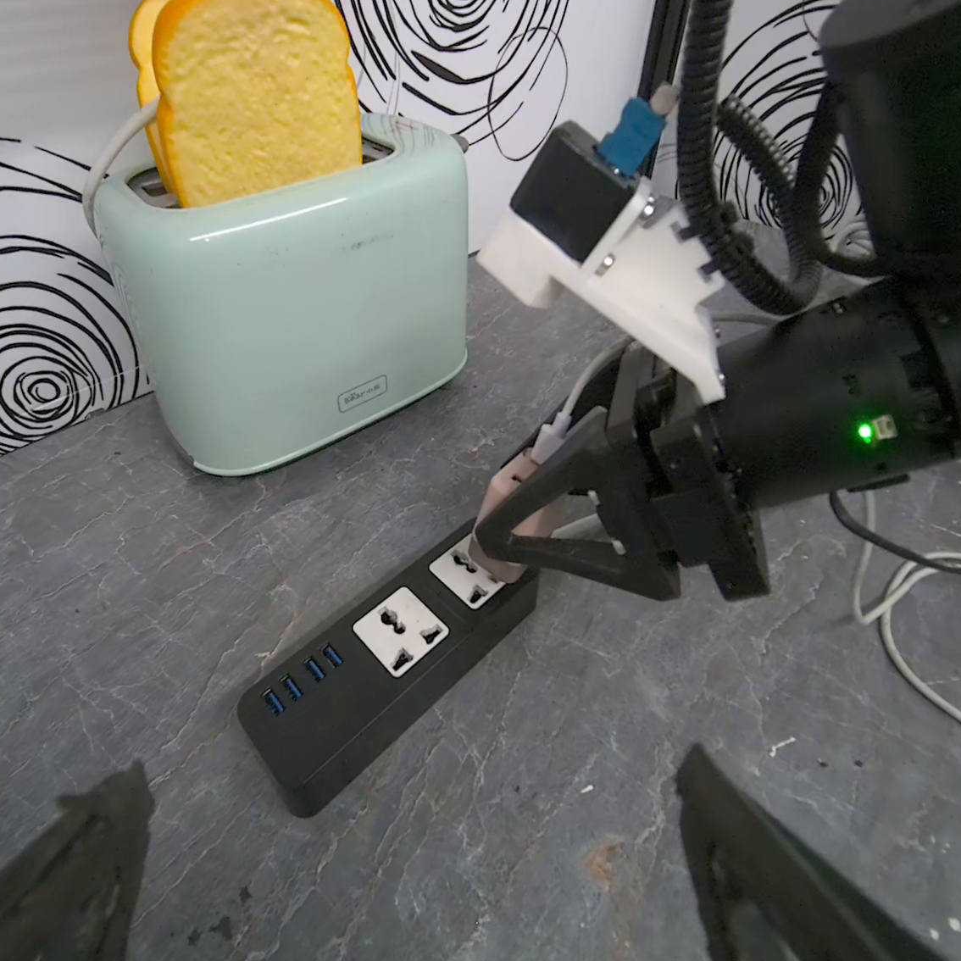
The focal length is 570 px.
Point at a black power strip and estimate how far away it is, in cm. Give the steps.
Location: (382, 660)
Edge pixels: (342, 613), (429, 708)
Span in the image = √((429 − 342)² + (708 − 613)²) = 129 px
Actual span ≈ 5.7 cm
Depth = focal length × actual span ÷ span in the image = 570 × 5.7 ÷ 129 = 25.2 cm
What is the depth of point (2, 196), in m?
0.379
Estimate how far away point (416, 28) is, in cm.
50.8
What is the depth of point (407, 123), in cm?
37.9
